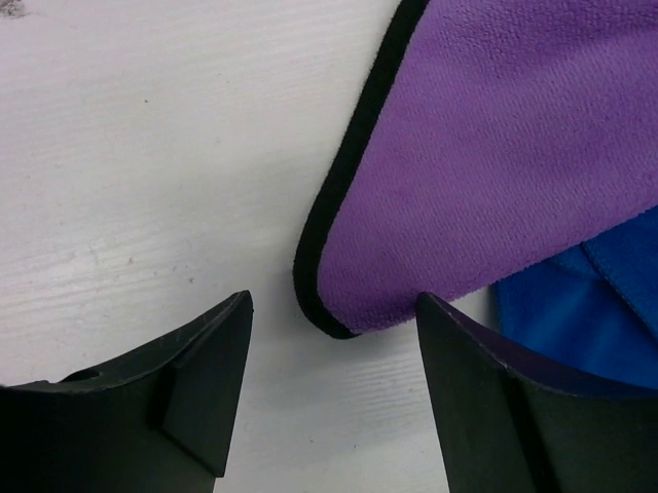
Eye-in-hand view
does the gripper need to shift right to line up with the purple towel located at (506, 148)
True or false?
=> True
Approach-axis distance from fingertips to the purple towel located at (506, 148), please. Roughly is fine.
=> 5 centimeters ahead.
